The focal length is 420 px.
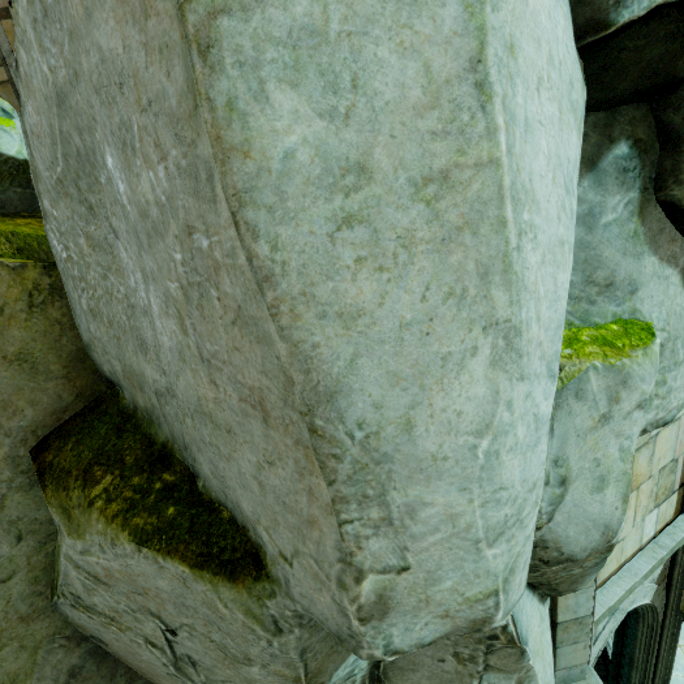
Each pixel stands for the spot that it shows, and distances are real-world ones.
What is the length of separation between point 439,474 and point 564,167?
129cm

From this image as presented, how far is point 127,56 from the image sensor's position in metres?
1.46

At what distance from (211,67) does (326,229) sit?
0.53 meters

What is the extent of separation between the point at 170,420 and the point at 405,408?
190 centimetres

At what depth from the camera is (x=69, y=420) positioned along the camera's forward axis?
3.30 metres

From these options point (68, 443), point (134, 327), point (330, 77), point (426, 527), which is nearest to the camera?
point (330, 77)

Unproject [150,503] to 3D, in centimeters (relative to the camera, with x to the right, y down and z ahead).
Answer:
(-117, 99, 254)

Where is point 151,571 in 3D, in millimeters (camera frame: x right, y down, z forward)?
(-1104, 1338, 2396)

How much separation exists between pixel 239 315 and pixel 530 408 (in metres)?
1.12

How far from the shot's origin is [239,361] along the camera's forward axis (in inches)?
63.2

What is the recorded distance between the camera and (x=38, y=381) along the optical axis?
334cm

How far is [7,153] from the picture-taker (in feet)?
16.3

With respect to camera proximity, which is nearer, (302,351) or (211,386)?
(302,351)

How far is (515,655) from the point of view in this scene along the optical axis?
269cm

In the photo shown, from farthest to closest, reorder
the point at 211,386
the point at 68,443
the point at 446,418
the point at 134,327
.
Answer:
the point at 68,443
the point at 134,327
the point at 211,386
the point at 446,418

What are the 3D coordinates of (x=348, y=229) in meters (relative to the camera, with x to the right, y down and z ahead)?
(0.02, -0.34, 1.30)

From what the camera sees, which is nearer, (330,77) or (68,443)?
(330,77)

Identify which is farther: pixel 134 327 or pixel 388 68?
pixel 134 327

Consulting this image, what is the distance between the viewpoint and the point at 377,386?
1.37 m

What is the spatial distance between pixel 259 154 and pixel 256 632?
7.35 feet

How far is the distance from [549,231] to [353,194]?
0.76 metres

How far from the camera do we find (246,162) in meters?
1.26

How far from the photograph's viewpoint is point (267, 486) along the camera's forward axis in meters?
1.79
